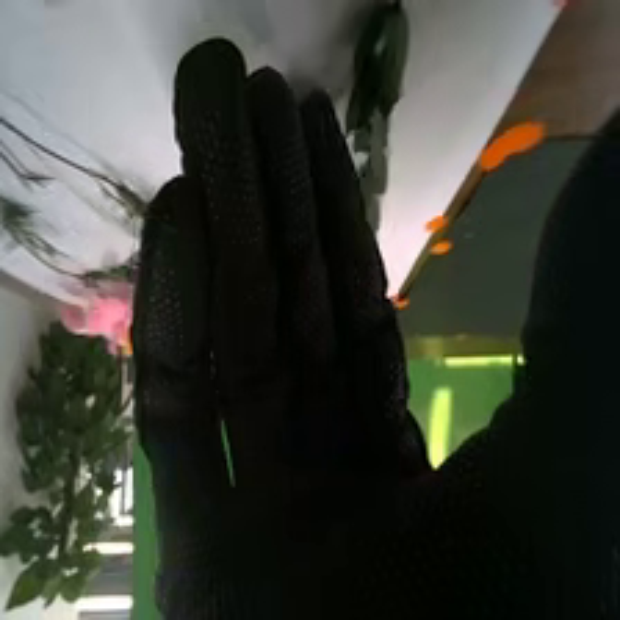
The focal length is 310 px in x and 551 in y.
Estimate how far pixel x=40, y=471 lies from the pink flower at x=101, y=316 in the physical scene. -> 2.94 m
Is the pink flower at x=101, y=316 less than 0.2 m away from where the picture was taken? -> no
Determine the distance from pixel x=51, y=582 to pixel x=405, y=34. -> 3.30 m
